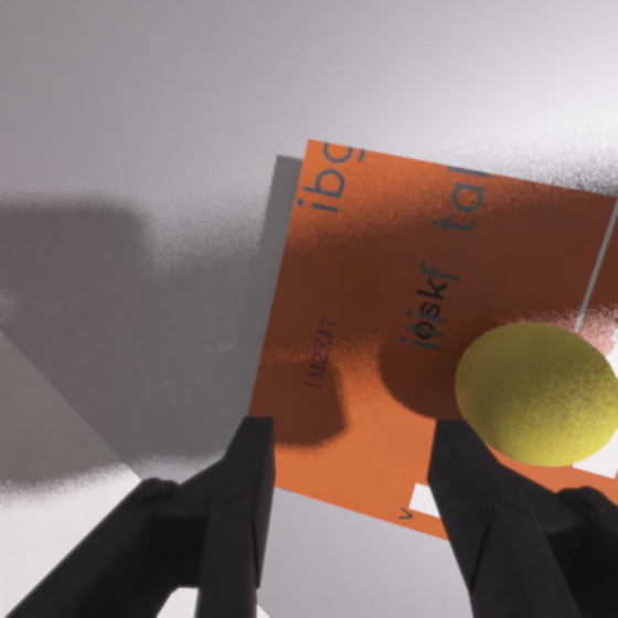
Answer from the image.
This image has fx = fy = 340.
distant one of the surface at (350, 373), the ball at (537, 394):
The surface at (350, 373).
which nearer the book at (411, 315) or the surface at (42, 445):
The book at (411, 315).
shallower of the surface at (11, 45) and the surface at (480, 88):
The surface at (480, 88).
